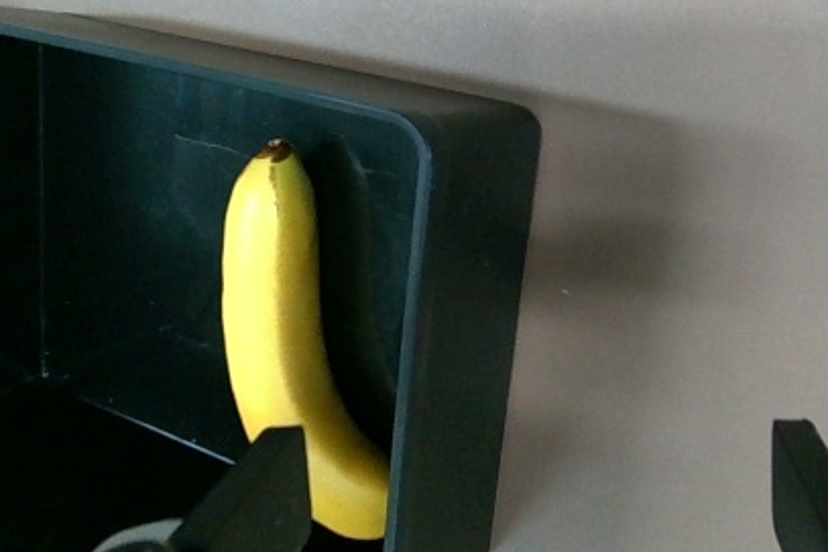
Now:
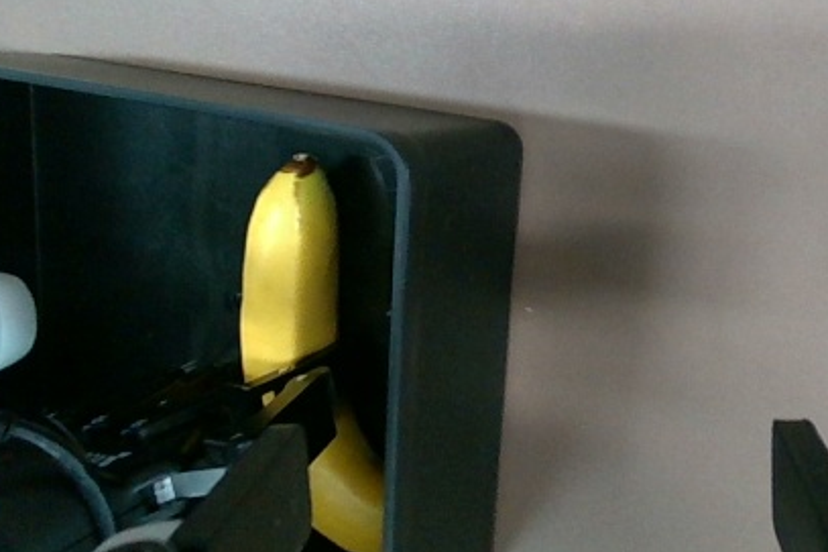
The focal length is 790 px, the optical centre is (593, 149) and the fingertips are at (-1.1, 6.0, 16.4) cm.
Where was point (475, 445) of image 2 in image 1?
[480, 432]
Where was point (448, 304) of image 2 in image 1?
[459, 291]
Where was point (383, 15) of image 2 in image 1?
out of view
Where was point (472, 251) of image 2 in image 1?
[486, 237]
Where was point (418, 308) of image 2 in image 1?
[431, 294]
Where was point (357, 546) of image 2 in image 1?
[351, 530]
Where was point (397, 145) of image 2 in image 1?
[419, 125]
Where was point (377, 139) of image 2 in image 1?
[396, 118]
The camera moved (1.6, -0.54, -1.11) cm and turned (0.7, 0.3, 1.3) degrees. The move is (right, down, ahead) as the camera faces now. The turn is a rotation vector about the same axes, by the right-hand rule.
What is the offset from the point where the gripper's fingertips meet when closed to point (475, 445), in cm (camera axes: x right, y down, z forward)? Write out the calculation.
In image 1: (480, 432)
Lens distortion: small
With the camera's turn undone = (480, 432) rotated by (-0.7, -0.3, -1.3) degrees = (482, 446)
Parallax in x = 482 - 475 = 7 px, too small to triangulate
Estimated depth ~ 32.4 cm
Right of the camera = (x - centre x) * depth / focal length = (475 - 593) * 32.4 / 790 = -4.8 cm
Down from the camera = (y - centre y) * depth / focal length = (445 - 149) * 32.4 / 790 = 12.1 cm
From the fingertips = (right, down, depth) - fingertips = (-4.8, 12.1, 32.4) - (-1.1, 6.0, 16.4) = (-3.7, 6.1, 16.0) cm
Would the fingertips close on that exact spot? no
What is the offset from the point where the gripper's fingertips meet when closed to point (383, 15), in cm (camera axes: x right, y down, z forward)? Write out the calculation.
In image 1: out of view, so can't triangulate
Estimated depth ~ 34.8 cm
Right of the camera = (x - centre x) * depth / focal length = (383 - 593) * 34.8 / 790 = -9.3 cm
Down from the camera = (y - centre y) * depth / focal length = (15 - 149) * 34.8 / 790 = -5.9 cm
From the fingertips = (right, down, depth) - fingertips = (-9.3, -5.9, 34.8) - (-1.1, 6.0, 16.4) = (-8.2, -11.9, 18.4) cm
Would the fingertips close on that exact spot? no
